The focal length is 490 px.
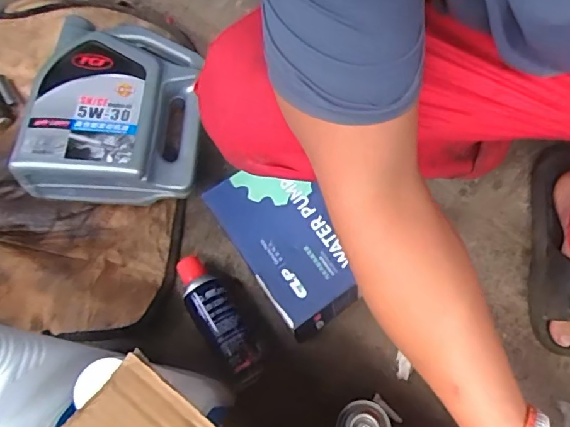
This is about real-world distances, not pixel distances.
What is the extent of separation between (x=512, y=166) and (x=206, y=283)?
18.61 inches

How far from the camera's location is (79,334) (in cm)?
66.6

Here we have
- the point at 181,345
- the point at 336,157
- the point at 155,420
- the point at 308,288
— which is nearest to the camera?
the point at 336,157

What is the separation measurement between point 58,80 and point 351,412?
1.916 ft

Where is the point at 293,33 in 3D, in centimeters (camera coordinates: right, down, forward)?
(0.5, -10.7, 29.0)

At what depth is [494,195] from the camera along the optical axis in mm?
705

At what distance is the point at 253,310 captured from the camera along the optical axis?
707 mm

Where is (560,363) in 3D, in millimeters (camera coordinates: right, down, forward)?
(374, 205, 625)

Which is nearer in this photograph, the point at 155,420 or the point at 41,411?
the point at 155,420

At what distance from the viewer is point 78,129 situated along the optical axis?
66.6 cm

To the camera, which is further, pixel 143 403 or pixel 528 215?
pixel 528 215

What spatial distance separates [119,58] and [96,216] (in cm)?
23.0

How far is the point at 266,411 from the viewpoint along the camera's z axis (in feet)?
2.139

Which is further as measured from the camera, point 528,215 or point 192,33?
point 192,33

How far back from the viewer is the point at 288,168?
401mm

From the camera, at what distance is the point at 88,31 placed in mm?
755

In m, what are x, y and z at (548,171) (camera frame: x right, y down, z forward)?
(0.373, -0.060, 0.655)

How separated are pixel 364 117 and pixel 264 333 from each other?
0.463m

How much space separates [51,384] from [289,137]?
325 millimetres

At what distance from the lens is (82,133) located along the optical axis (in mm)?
665

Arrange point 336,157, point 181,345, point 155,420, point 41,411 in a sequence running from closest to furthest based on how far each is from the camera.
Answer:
point 336,157
point 155,420
point 41,411
point 181,345

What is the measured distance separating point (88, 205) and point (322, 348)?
40.1 centimetres

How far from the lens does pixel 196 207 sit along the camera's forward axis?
759mm
